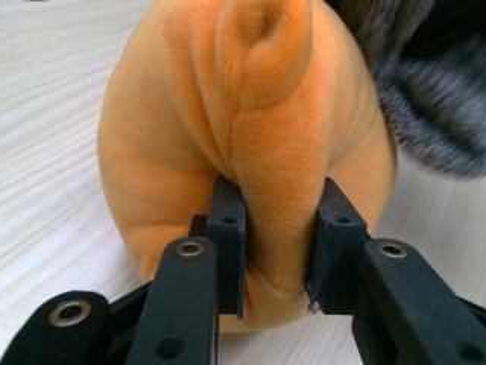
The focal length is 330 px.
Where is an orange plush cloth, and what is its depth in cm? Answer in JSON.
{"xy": [242, 99], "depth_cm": 7.4}
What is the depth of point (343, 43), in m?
0.084
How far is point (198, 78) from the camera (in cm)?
7.6
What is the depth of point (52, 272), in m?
0.145
